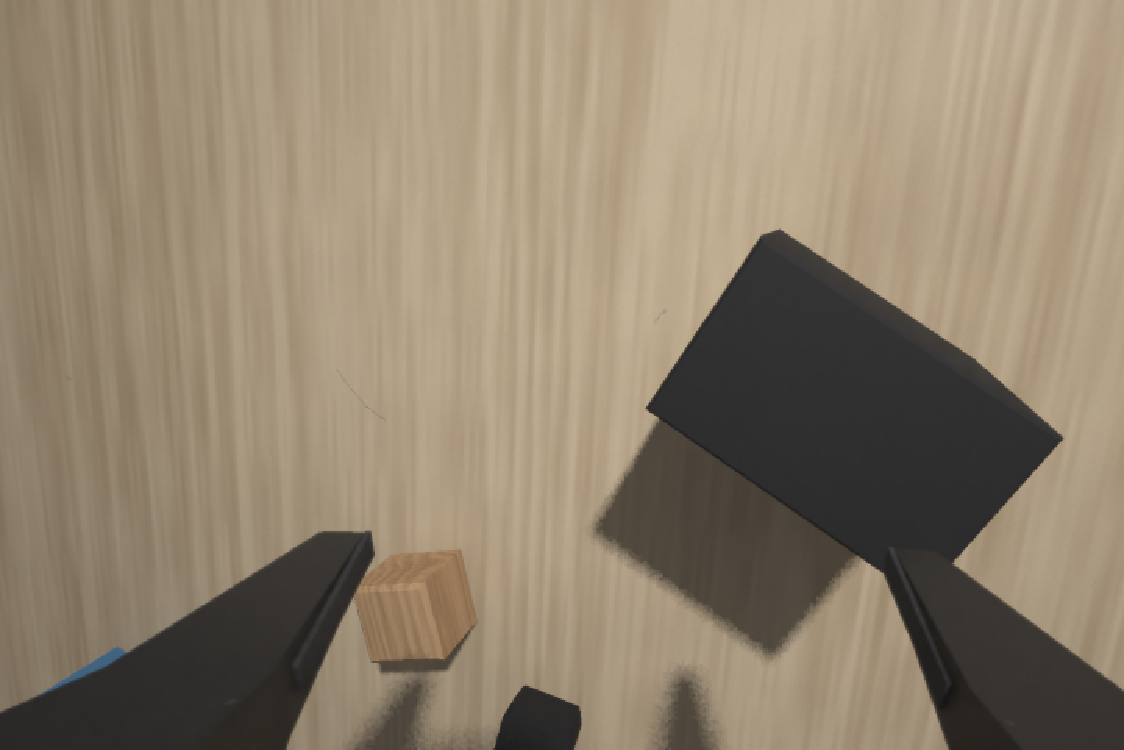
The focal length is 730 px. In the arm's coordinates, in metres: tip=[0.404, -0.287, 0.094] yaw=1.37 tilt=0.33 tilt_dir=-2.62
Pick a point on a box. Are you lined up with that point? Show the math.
Box: pixel (850, 408)
Going straight down, the gripper lands at: (731, 368)
Gap right in the image ≈ 0.029 m
Gap up in the image ≈ 0.010 m (measured parallel to the ground, though from here the point appears below the landing spot)
Image right, in the arm's axes = (cos(yaw), sin(yaw)) = (cos(1.37), sin(1.37)) = (0.199, 0.980)
Image up, in the arm's axes = (-sin(yaw), cos(yaw)) = (-0.980, 0.199)
Move = gap right × image right + gap up × image up = 0.029 × (0.199, 0.980) + 0.010 × (-0.980, 0.199) = (-0.004, 0.030) m
New position = tip + move = (0.404, -0.287) + (-0.004, 0.030) = (0.400, -0.257) m
Length of the move = √((-0.004)² + 0.030²) = 0.030 m
Lined up (within 0.02 m)? 0.030 ≥ 0.02, so no
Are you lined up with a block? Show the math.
Block: pixel (416, 607)
Going straight down, the gripper lands at: (731, 368)
Gap right in the image ≈ -0.088 m
Gap up in the image ≈ -0.077 m
Image right, in the arm's axes = (cos(yaw), sin(yaw)) = (cos(1.37), sin(1.37)) = (0.199, 0.980)
Image up, in the arm's axes = (-sin(yaw), cos(yaw)) = (-0.980, 0.199)
Move = gap right × image right + gap up × image up = -0.088 × (0.199, 0.980) + (-0.077) × (-0.980, 0.199) = (0.058, -0.102) m
New position = tip + move = (0.404, -0.287) + (0.058, -0.102) = (0.462, -0.389) m
Length of the move = √(0.058² + (-0.102)²) = 0.117 m
Lined up (within 0.02 m)? 0.117 ≥ 0.02, so no
